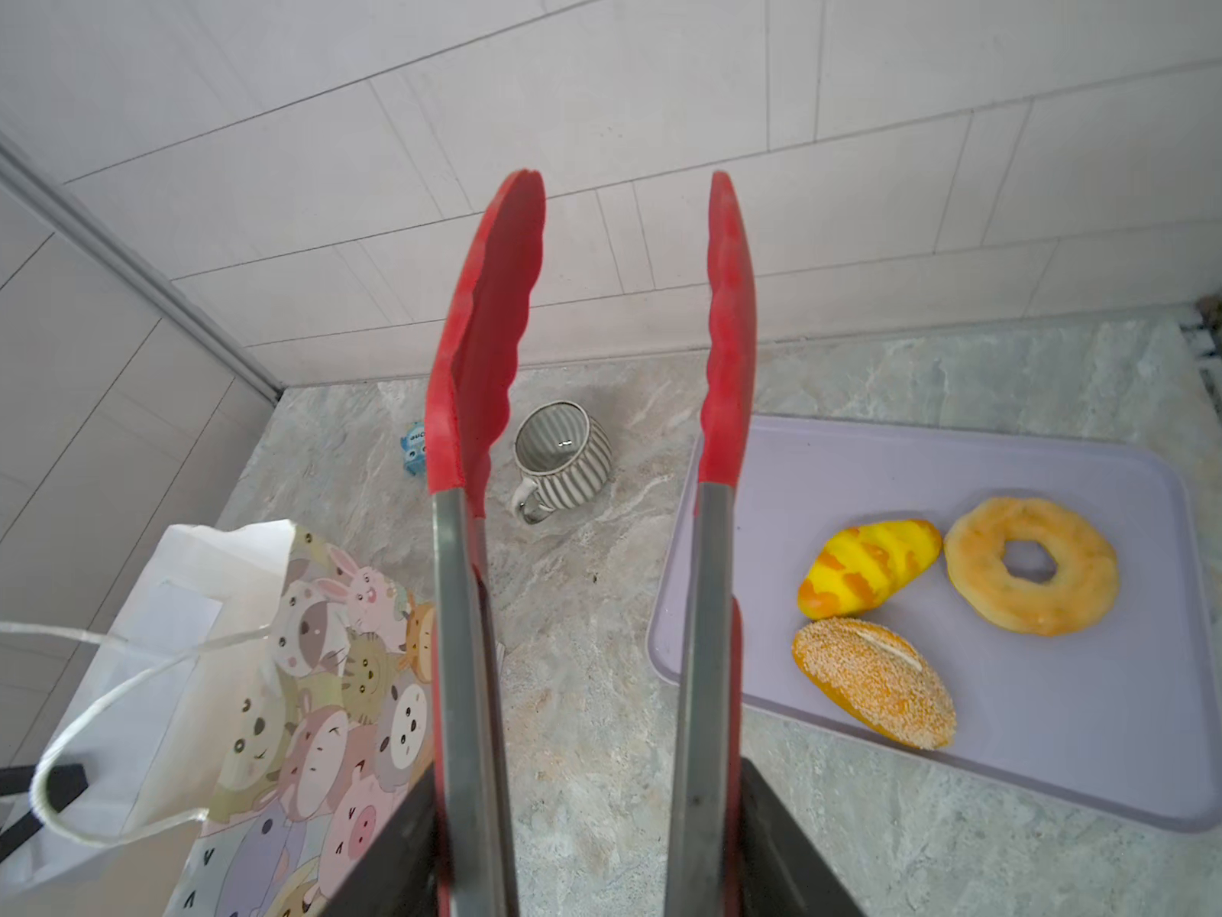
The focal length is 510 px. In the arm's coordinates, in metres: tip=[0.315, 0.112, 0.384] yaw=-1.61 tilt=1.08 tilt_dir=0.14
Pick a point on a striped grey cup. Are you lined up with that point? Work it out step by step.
Striped grey cup: pixel (575, 460)
Spot straight below the gripper: (735, 841)
Offset right in the picture ≈ -0.100 m
Offset up in the picture ≈ 0.292 m
Picture right, in the arm's axes = (cos(yaw), sin(yaw)) = (cos(-1.61), sin(-1.61)) = (-0.039, -0.999)
Picture up, in the arm's axes = (-sin(yaw), cos(yaw)) = (0.999, -0.039)
Move = offset right · picture right + offset up · picture up = -0.100 · (-0.039, -0.999) + 0.292 · (0.999, -0.039) = (0.296, 0.089) m
New position = tip + move = (0.315, 0.112) + (0.296, 0.089) = (0.611, 0.201) m
Length of the move = √(0.296² + 0.089²) = 0.309 m
Lined up (within 0.02 m)? 0.309 ≥ 0.02, so no
